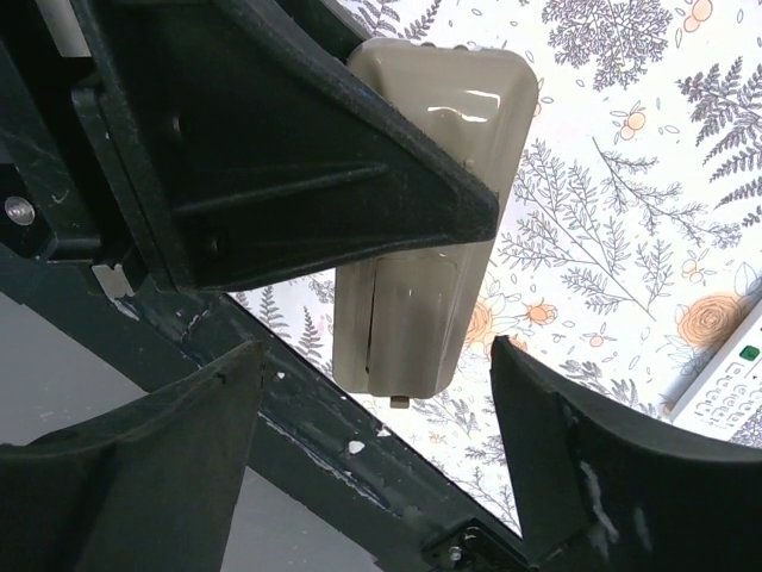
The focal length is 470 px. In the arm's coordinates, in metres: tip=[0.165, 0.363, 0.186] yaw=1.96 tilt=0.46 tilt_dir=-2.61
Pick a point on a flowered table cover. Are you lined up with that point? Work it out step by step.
Flowered table cover: at (625, 265)
Spot straight below the gripper: (379, 337)
Offset right in the picture: about 0.149 m
Offset up in the picture: about -0.031 m (as if seen from straight overhead; perspective puts the point's pixel above the landing spot)
Picture right, in the arm's axes = (cos(yaw), sin(yaw)) = (cos(1.96), sin(1.96)) = (-0.379, 0.925)
Picture up, in the arm's axes = (-sin(yaw), cos(yaw)) = (-0.925, -0.379)
Move = offset right * picture right + offset up * picture up = 0.149 * (-0.379, 0.925) + (-0.031) * (-0.925, -0.379) = (-0.028, 0.150) m
Goal = tip + move = (0.165, 0.363) + (-0.028, 0.150) = (0.137, 0.513) m
Distance to move = sqrt((-0.028)^2 + 0.150^2) = 0.153 m
Lined up (within 0.02 m)? 0.153 >= 0.02, so no
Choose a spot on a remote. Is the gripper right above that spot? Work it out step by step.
Remote: at (723, 396)
Spot straight below the gripper: (379, 337)
Offset right in the picture: about 0.227 m
Offset up in the picture: about -0.120 m
Picture right, in the arm's axes = (cos(yaw), sin(yaw)) = (cos(1.96), sin(1.96)) = (-0.379, 0.925)
Picture up, in the arm's axes = (-sin(yaw), cos(yaw)) = (-0.925, -0.379)
Move = offset right * picture right + offset up * picture up = 0.227 * (-0.379, 0.925) + (-0.120) * (-0.925, -0.379) = (0.025, 0.255) m
Goal = tip + move = (0.165, 0.363) + (0.025, 0.255) = (0.190, 0.618) m
Distance to move = sqrt(0.025^2 + 0.255^2) = 0.256 m
Lined up (within 0.02 m)? 0.256 >= 0.02, so no
